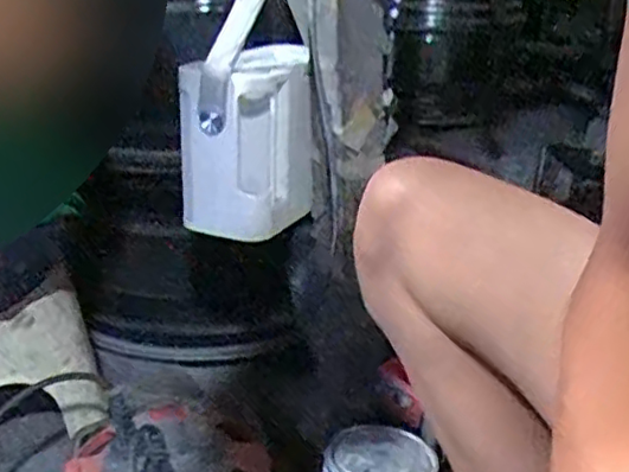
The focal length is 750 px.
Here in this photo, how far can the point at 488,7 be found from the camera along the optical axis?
2.450 feet

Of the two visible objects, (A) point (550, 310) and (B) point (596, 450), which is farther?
(A) point (550, 310)

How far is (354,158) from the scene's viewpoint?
735 mm

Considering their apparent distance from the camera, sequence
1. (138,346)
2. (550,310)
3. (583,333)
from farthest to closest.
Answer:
(138,346), (550,310), (583,333)

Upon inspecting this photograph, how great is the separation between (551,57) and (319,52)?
0.27 m

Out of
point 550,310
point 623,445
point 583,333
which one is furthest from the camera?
point 550,310

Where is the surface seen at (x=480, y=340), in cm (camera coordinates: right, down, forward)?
(11.4, 7.2, 51.6)

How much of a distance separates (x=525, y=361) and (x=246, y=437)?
346mm

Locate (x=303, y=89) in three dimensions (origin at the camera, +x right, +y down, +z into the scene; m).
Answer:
(-0.010, -0.142, 0.724)

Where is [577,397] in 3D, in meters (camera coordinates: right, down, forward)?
(0.118, 0.073, 0.339)

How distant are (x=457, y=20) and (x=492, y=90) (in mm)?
86

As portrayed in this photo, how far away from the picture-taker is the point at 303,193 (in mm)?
769

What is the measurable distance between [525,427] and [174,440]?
370 millimetres

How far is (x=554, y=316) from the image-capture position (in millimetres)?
477

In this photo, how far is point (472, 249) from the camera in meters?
0.50

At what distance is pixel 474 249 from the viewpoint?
50.3 centimetres

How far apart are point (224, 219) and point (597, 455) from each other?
451mm

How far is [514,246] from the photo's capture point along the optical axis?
0.49 meters

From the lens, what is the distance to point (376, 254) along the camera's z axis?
0.55 metres

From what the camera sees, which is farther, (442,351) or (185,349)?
(185,349)

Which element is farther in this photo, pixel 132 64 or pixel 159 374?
pixel 159 374

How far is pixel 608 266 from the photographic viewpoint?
14.23 inches

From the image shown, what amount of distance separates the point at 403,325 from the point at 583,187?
37.7cm
